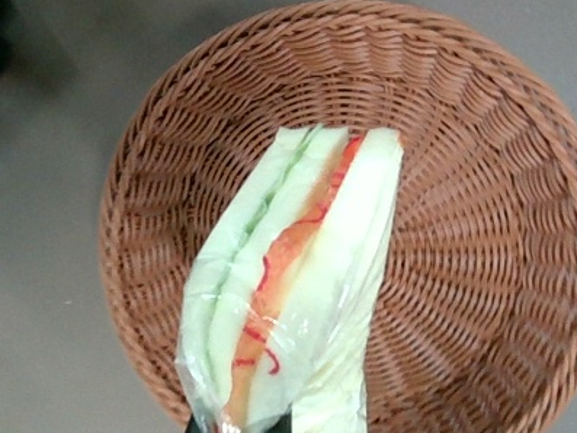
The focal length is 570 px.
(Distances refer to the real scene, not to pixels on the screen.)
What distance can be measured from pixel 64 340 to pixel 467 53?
0.352 metres

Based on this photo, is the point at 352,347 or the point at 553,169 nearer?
the point at 352,347

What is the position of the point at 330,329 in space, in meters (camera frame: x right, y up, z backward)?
(0.011, -0.029, -0.146)

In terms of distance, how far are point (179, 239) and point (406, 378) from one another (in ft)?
0.579

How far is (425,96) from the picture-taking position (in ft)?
1.085

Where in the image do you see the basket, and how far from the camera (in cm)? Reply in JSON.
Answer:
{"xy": [503, 209], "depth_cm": 33.3}

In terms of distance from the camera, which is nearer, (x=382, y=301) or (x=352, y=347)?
(x=352, y=347)

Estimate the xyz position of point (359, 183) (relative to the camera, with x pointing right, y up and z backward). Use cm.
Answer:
(2.1, 1.0, -16.5)

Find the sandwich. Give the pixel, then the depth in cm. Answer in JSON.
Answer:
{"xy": [292, 282], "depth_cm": 14.6}

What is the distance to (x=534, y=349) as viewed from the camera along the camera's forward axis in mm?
323

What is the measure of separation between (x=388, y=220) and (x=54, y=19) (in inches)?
12.72

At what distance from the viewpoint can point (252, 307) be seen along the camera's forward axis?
0.142 meters

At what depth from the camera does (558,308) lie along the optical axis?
310mm

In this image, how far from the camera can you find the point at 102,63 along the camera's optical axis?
1.268ft

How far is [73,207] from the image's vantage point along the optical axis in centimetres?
41.3

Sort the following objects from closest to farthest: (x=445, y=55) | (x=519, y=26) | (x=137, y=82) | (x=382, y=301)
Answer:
(x=445, y=55) < (x=519, y=26) < (x=382, y=301) < (x=137, y=82)

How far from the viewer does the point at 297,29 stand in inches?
11.89

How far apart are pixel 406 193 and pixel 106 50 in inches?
8.76

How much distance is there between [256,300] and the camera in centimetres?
14.3
